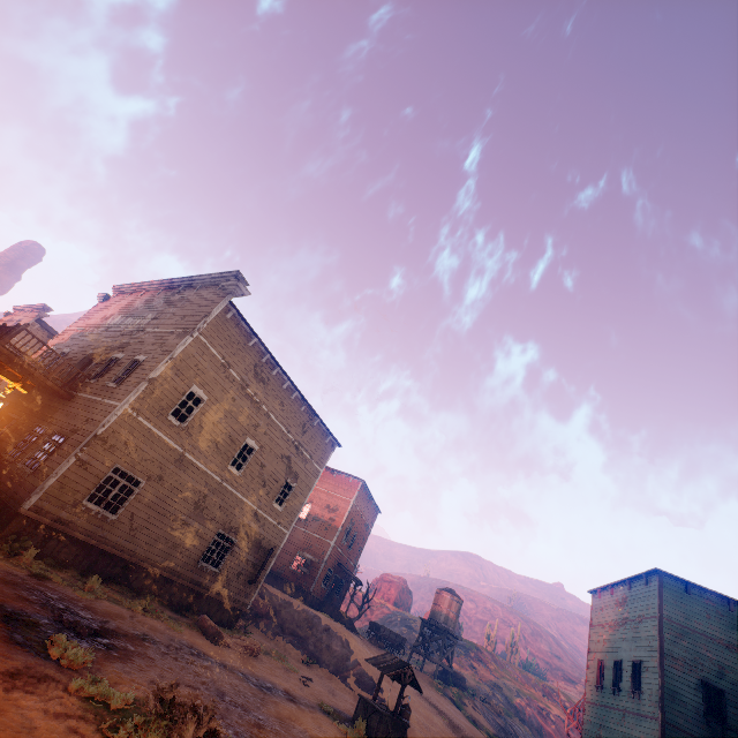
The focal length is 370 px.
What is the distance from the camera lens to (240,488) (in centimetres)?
1814

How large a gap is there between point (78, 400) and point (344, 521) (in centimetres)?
2419

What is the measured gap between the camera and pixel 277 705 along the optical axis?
407 inches

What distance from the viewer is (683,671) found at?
16.5m

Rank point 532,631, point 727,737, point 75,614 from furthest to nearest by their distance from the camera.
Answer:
point 532,631
point 727,737
point 75,614

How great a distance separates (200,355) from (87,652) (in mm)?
10911

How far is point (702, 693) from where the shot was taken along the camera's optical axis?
52.5ft

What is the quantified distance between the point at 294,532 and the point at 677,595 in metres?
27.2

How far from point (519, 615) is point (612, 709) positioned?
66338 mm

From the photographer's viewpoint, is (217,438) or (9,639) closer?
(9,639)

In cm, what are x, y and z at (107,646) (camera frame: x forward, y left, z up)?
(796, 563, -598)

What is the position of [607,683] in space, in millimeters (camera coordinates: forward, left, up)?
(20219, -13047, -17218)

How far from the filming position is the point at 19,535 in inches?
448

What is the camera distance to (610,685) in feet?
65.1

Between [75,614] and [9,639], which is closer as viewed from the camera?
[9,639]

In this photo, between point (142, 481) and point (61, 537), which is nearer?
point (61, 537)

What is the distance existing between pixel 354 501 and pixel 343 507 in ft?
4.09

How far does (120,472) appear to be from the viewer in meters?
13.6

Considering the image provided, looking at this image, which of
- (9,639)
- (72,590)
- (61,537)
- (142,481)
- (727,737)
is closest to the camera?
(9,639)

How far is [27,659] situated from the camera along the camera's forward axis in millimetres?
5762

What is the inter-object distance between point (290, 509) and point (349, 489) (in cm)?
1485

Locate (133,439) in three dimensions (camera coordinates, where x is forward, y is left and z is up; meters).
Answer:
(13.86, 8.86, -2.66)

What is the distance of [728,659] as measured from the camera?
54.6ft
